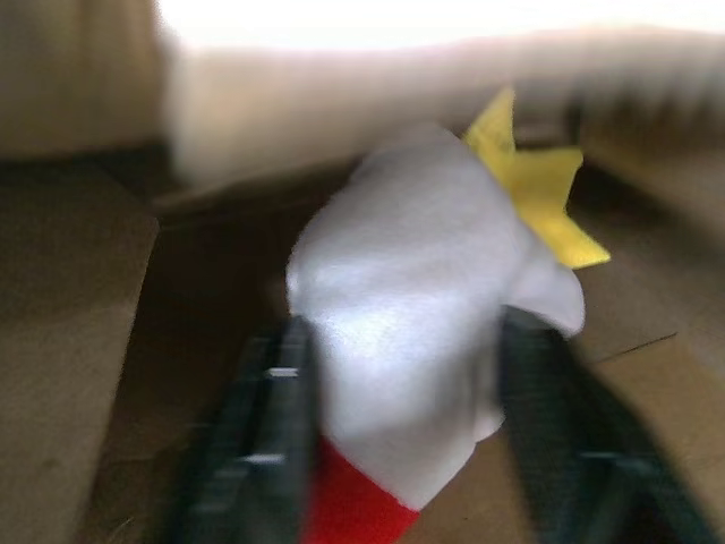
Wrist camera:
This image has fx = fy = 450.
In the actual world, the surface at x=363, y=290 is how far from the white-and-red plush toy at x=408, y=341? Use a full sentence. In the real scene, the surface at x=363, y=290 and the white-and-red plush toy at x=408, y=341 are separated by 0.014 meters, point to point.
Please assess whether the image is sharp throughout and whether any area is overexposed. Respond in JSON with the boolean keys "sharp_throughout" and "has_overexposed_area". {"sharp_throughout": false, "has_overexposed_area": true}
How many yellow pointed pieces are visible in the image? There is one yellow pointed piece visible.
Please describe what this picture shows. The picture shows a soft white item with a red section and a yellow pointed piece between the dark fingers of a gripper, with brown cardboard-like surfaces around it.
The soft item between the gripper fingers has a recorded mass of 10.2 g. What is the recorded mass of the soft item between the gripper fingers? 10.2 g
